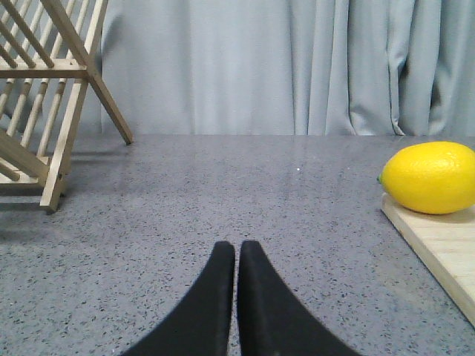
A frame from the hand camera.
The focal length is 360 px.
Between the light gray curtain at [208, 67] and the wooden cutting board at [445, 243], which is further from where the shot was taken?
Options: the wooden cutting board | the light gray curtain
the light gray curtain
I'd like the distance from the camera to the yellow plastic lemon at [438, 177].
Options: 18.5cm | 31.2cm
31.2cm
